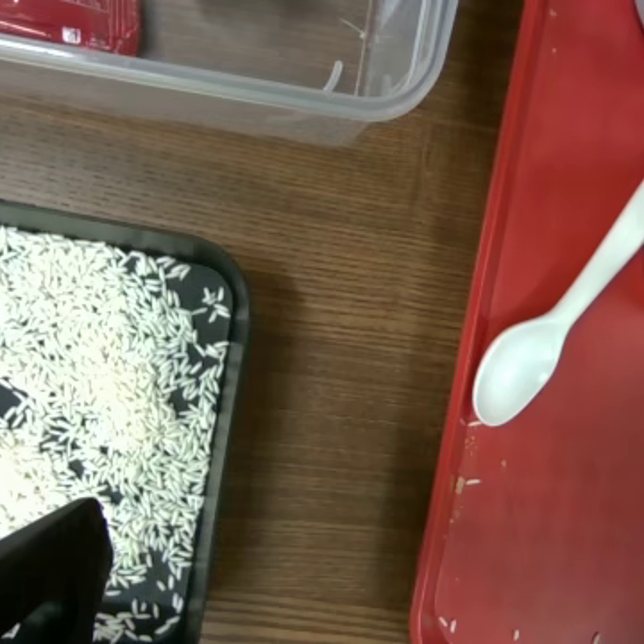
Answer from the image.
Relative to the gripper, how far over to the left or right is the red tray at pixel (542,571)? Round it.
Right 3 in.
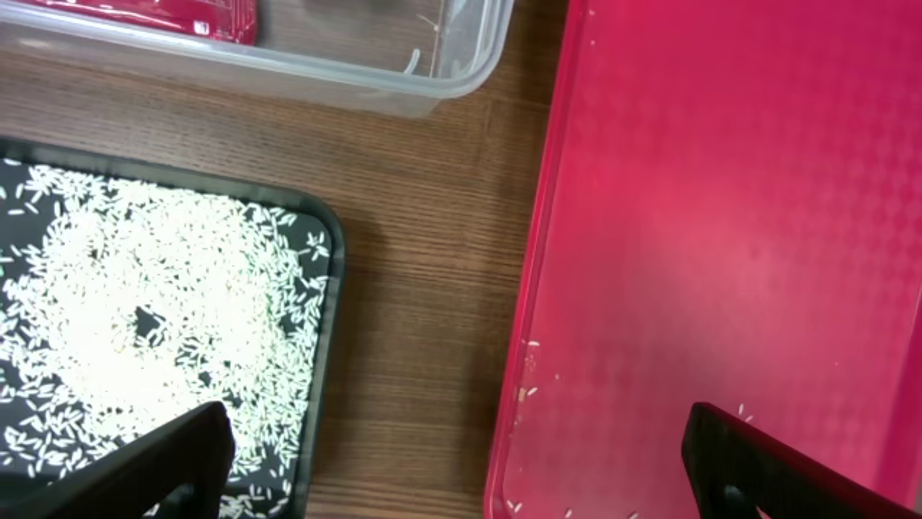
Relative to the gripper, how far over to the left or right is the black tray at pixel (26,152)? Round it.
Left 8 in.
